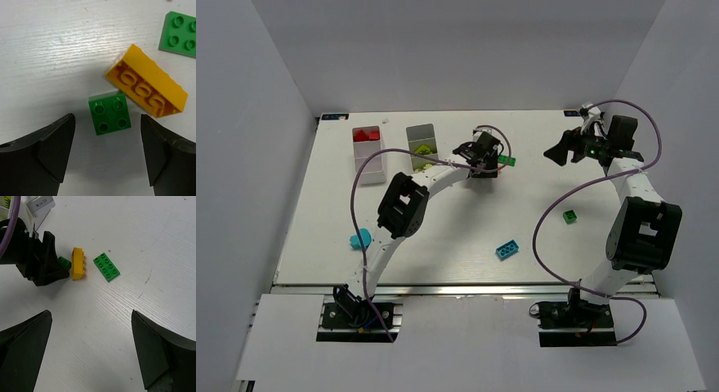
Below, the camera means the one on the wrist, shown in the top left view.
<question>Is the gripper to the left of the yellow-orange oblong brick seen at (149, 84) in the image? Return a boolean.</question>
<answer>True</answer>
